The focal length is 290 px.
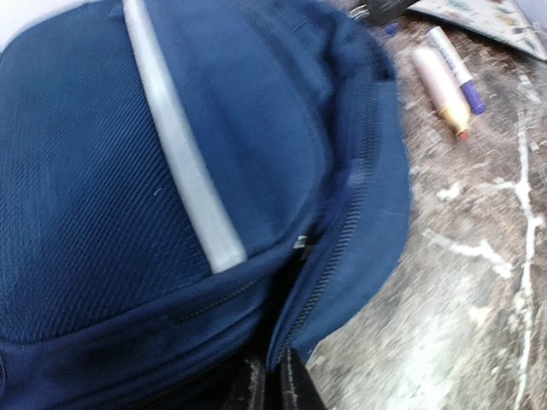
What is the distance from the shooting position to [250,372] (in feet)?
0.244

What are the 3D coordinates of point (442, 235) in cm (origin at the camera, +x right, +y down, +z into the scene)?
(10.5, 1.8, 15.3)

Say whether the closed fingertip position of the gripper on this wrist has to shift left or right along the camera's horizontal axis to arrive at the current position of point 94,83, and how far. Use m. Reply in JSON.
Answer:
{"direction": "left", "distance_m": 0.096}

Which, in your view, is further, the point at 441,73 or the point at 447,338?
the point at 441,73

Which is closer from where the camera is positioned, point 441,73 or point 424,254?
point 424,254

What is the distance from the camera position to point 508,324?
12.3 centimetres

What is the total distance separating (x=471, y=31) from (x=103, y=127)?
38.4 centimetres

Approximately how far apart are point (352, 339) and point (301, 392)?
82mm

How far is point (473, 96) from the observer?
189 mm

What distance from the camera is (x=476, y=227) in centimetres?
15.2

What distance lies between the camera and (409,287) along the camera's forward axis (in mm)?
143

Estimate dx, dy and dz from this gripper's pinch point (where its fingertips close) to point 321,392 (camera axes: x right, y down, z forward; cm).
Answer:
(2.5, 3.9, 3.3)

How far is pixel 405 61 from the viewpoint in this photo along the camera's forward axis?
0.730 feet

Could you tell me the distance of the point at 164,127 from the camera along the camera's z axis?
0.118 m

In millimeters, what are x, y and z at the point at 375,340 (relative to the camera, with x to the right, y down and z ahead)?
(57, 69, 134)

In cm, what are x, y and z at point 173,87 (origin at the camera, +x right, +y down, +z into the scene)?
(-4.4, -5.6, 12.6)

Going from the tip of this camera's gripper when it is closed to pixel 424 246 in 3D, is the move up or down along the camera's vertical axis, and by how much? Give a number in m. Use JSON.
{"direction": "up", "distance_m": 0.031}

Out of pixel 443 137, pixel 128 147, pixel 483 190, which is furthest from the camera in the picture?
pixel 443 137

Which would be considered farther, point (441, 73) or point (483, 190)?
point (441, 73)

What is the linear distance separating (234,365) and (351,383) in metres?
0.070

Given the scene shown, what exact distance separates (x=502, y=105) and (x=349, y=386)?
0.259m

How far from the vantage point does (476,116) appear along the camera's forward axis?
0.190 m

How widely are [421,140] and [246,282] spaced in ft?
0.530

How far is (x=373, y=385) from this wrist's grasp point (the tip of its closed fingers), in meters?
0.071

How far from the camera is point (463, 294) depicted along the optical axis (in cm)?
13.7

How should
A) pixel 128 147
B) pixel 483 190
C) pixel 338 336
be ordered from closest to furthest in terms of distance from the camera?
pixel 128 147 < pixel 338 336 < pixel 483 190

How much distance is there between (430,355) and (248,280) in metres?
0.112
